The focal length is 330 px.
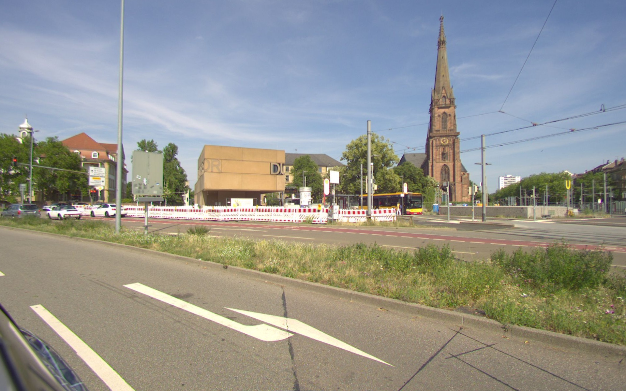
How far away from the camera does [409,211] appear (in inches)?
1589

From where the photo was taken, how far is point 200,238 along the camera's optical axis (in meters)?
11.8

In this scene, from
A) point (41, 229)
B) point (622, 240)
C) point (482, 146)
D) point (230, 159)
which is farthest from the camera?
point (230, 159)

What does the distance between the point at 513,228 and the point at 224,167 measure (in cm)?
2733

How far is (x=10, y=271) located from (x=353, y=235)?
38.6ft

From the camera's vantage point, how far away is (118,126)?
13760 millimetres

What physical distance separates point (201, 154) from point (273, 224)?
2154 cm

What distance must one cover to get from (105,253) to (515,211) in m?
41.2

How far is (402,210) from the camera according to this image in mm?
37742

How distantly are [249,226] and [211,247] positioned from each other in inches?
486

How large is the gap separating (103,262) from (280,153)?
3100 cm

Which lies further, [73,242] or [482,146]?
[482,146]

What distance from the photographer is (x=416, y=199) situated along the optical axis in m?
41.2

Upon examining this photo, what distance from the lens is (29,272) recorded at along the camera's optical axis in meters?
6.88

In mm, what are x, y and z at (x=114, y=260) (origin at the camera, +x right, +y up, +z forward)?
(-4872, -1627, 8200)

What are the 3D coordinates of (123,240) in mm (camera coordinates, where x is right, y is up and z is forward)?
(-6379, -1564, 11238)

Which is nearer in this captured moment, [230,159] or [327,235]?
[327,235]

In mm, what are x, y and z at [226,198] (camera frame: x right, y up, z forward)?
(-9865, -438, 39170)

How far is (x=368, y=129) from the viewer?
22.8 metres

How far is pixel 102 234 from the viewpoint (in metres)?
13.6

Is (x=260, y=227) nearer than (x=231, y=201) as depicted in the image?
Yes

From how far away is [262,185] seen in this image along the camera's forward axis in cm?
3730

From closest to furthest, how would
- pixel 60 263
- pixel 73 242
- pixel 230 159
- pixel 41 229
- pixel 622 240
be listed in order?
pixel 60 263 → pixel 73 242 → pixel 622 240 → pixel 41 229 → pixel 230 159
